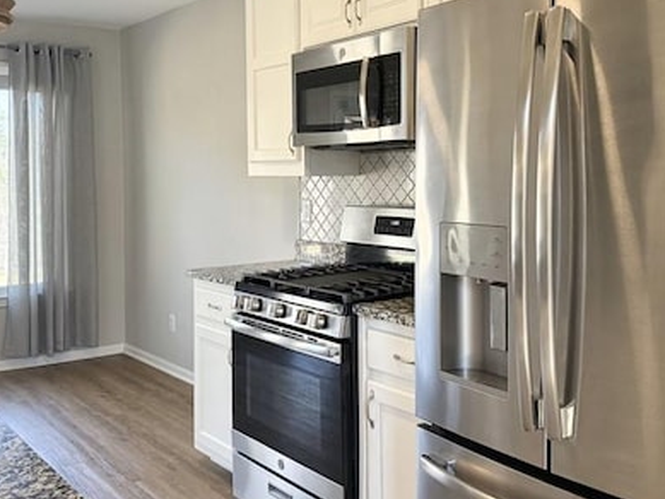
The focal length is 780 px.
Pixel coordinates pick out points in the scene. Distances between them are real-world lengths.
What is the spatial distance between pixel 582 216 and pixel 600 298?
0.17 metres

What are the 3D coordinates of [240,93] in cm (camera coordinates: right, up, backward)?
(-53, 90, -445)

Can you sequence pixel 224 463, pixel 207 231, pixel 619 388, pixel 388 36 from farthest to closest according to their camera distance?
1. pixel 207 231
2. pixel 224 463
3. pixel 388 36
4. pixel 619 388

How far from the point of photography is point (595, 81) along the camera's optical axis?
1535 millimetres

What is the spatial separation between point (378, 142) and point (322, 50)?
0.49 metres

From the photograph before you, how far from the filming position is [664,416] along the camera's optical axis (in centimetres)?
149

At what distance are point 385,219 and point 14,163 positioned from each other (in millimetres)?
3154

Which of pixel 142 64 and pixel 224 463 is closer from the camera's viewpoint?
pixel 224 463

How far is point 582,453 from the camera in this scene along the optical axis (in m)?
1.64

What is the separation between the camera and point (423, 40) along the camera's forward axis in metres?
1.97

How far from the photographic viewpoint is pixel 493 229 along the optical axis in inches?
70.4

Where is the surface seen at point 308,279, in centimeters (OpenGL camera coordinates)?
(-9, -11, -296)

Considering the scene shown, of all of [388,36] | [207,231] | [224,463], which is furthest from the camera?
[207,231]

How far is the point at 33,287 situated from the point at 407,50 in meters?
3.83

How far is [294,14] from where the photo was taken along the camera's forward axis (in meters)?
3.21

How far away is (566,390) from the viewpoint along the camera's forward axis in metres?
1.61

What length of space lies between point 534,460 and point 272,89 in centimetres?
216

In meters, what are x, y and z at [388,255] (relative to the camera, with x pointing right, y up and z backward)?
(0.24, -0.02, -3.28)

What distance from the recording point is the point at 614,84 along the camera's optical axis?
1.51 meters

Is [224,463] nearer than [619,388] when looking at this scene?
No

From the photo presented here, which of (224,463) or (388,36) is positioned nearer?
(388,36)

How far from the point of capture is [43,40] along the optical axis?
17.8 ft

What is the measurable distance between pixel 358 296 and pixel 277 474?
82 cm
